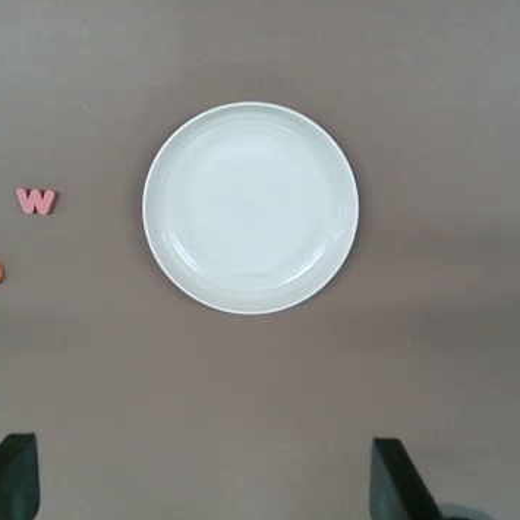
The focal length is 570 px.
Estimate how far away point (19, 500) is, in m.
0.139
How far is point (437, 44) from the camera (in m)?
0.510
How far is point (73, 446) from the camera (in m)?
0.612
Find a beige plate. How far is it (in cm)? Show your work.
Pixel: (249, 208)
Endpoints: (142, 208), (358, 208)
Apparent size = 358 - 142 = 216 px
Physical size ≈ 19.9 cm
Distance = focal length * physical size / apparent size = 570 * 19.9 / 216 = 52.5 cm
